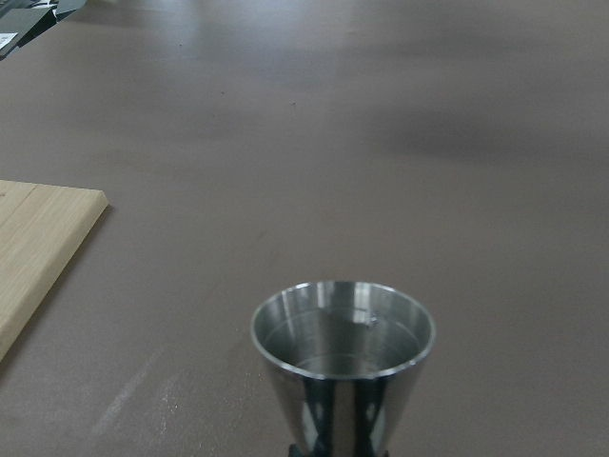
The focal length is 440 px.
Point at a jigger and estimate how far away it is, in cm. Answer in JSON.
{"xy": [343, 345], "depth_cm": 14.6}
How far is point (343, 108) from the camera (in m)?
0.54
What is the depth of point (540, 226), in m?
0.39
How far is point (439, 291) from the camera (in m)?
0.34
